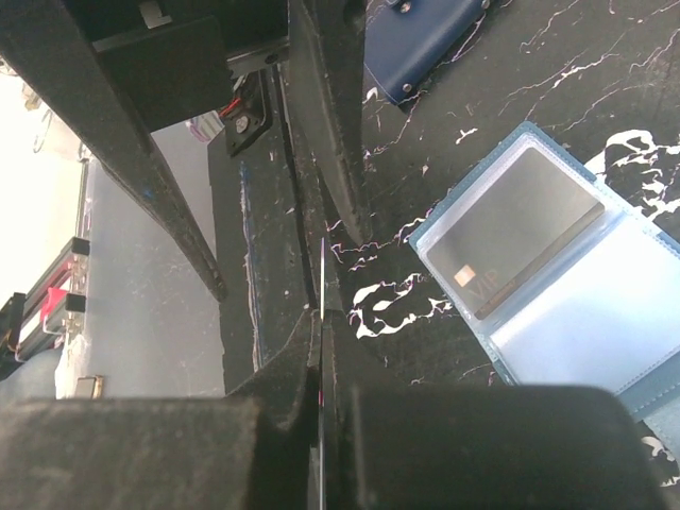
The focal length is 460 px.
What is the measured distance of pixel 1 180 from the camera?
7.074 ft

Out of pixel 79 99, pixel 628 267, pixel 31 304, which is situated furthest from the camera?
pixel 31 304

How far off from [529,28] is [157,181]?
262 millimetres

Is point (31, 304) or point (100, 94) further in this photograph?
point (31, 304)

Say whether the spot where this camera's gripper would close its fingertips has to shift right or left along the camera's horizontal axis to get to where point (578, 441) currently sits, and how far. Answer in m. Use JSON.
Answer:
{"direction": "right", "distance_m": 0.027}

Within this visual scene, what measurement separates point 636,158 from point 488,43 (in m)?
0.133

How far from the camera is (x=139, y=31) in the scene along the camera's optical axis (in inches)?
5.49

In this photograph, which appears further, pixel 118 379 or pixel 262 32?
pixel 118 379

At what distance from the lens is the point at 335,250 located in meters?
0.366

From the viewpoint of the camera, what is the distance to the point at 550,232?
0.237 m

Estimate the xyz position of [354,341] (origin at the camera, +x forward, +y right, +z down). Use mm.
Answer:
(110, 3, 21)

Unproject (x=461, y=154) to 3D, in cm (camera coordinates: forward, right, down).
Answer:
(30.5, 8.0, -6.6)

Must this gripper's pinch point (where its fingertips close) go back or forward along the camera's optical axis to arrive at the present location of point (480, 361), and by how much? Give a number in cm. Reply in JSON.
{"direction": "forward", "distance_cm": 11.3}

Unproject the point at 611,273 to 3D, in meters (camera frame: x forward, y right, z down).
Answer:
(0.216, 0.127, 0.009)

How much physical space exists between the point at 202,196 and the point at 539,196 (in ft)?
1.322

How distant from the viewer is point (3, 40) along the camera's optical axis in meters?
0.104

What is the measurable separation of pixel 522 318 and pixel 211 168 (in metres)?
0.412

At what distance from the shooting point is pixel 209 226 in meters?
0.512

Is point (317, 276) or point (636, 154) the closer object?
point (636, 154)

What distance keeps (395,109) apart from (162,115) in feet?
0.739

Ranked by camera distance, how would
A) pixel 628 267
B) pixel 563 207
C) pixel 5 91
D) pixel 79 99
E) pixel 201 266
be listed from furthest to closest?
pixel 5 91
pixel 563 207
pixel 628 267
pixel 201 266
pixel 79 99

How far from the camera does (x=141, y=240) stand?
64.3 cm

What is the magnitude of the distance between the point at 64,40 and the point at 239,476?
4.77 inches

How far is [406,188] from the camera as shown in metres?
0.331

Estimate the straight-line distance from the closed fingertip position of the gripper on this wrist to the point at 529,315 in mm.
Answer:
142

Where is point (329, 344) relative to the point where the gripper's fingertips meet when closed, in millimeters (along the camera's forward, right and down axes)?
(-42, 9, 2)

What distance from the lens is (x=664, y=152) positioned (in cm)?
22.4
